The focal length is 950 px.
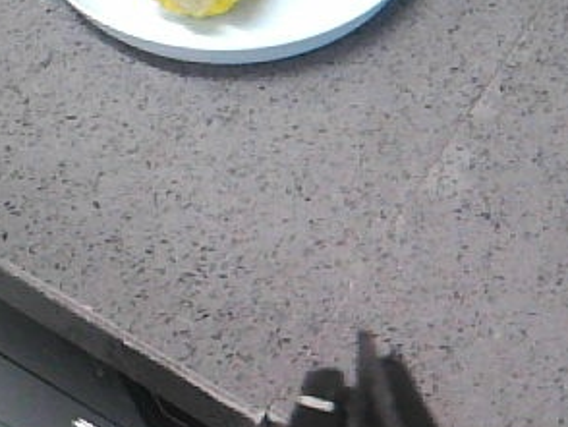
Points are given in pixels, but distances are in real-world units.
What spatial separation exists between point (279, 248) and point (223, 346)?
0.044 meters

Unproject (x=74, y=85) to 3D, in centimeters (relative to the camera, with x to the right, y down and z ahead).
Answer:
(-8.7, -5.4, 40.4)

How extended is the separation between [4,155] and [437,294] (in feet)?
0.586

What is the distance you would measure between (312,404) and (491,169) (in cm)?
29.0

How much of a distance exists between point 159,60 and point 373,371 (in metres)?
0.320

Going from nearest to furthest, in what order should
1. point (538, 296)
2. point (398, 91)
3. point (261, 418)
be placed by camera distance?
1. point (261, 418)
2. point (538, 296)
3. point (398, 91)

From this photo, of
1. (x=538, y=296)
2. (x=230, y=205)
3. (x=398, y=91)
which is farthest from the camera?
(x=398, y=91)

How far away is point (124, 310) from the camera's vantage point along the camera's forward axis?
13.70 inches

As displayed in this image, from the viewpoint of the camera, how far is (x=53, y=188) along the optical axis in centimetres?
37.6

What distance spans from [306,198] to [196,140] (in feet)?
0.173

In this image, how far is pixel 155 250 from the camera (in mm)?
361

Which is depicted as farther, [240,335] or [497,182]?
[497,182]

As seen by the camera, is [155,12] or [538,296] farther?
[155,12]

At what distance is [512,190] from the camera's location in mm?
373

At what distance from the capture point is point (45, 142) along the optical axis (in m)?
0.388

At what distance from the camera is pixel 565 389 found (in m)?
0.329

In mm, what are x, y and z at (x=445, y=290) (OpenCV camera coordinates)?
(60, 29, 350)

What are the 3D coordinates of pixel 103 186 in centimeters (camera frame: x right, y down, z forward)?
(-7.0, -1.1, 37.7)

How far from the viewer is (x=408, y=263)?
35.6cm

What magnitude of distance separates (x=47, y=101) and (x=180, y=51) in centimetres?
5.8

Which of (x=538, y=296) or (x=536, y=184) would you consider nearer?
(x=538, y=296)

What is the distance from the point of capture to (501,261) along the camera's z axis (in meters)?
0.356

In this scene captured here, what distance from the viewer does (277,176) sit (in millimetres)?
378
